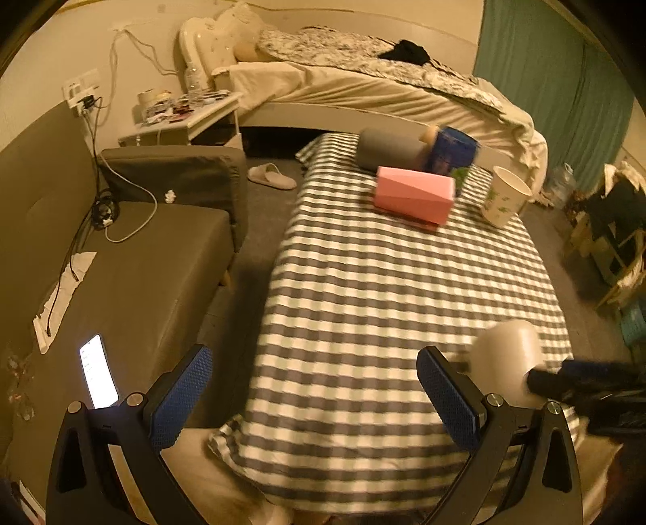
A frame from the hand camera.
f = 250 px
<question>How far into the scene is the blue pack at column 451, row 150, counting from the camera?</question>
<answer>25.8cm</answer>
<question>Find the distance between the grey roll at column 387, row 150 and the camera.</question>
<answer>31.4cm</answer>
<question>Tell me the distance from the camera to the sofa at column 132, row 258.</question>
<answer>49.5cm</answer>
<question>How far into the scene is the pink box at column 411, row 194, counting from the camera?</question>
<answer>26.6cm</answer>
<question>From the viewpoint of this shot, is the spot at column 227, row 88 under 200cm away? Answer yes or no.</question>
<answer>yes</answer>
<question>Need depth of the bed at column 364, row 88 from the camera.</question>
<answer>91.0cm</answer>
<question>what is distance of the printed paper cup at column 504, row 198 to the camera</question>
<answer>26.9cm</answer>
